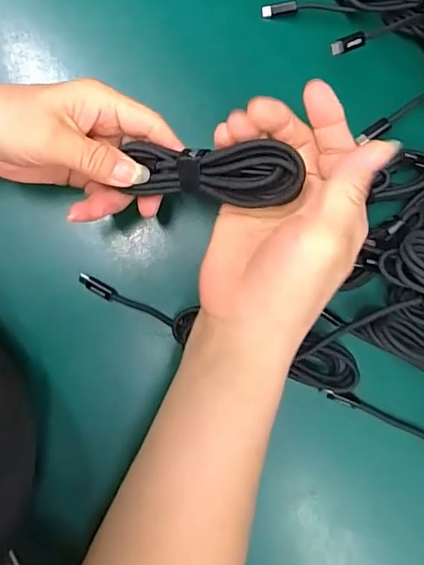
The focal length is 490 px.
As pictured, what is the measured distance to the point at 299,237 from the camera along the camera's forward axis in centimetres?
21.7

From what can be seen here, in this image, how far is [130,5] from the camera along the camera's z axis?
86.9 cm

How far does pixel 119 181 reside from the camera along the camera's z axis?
26.9 centimetres

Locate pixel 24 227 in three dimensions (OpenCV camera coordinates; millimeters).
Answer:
(-141, -49, 365)

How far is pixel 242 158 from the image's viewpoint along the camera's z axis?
0.248 meters

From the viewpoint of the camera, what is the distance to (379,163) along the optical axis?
219mm

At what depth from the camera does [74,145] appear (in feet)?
0.830

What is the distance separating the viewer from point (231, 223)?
262 millimetres

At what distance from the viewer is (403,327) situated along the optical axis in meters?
0.339

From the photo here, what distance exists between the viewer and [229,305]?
9.61 inches
